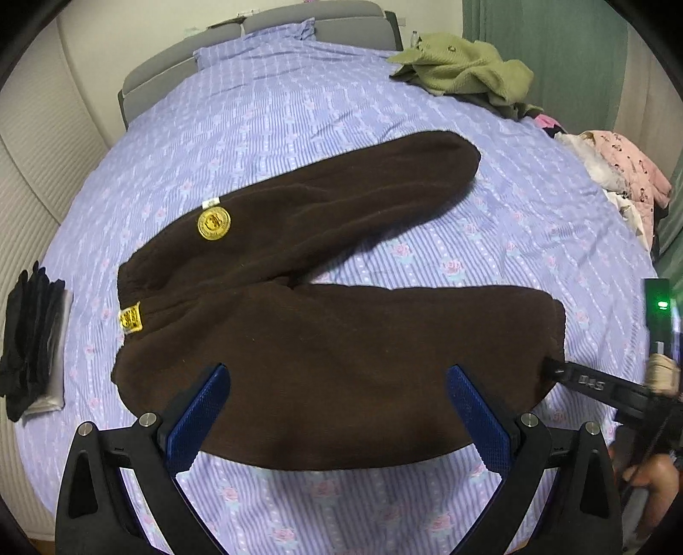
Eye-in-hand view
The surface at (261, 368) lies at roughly 0.225 m from the camera.
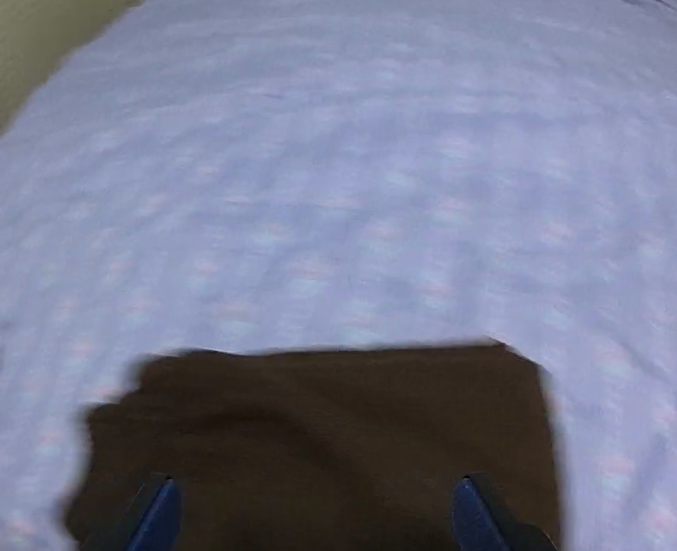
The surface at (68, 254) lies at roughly 0.475 m from the camera.
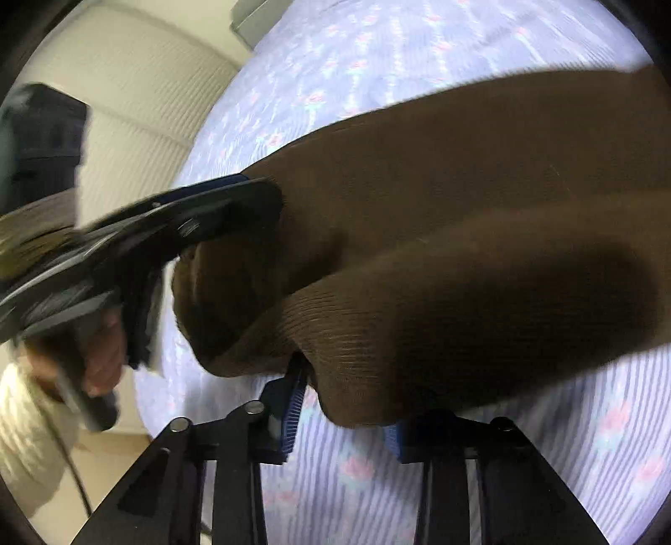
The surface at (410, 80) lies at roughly 0.168 m from the camera.
